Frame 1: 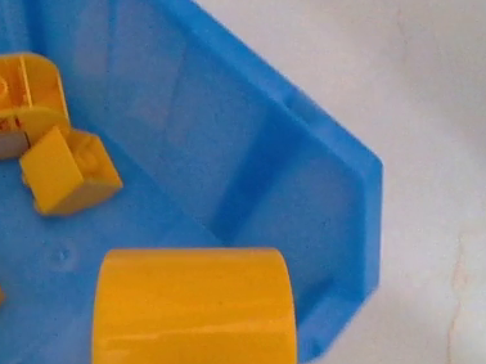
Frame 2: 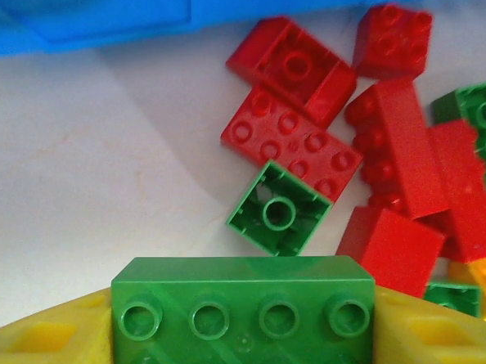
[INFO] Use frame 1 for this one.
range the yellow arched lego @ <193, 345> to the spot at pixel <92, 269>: 175 mm
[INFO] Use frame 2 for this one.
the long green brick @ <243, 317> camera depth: 76 mm
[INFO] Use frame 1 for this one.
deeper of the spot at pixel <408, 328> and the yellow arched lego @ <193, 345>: the spot at pixel <408, 328>
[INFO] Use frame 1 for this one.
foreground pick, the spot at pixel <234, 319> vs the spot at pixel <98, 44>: the spot at pixel <234, 319>
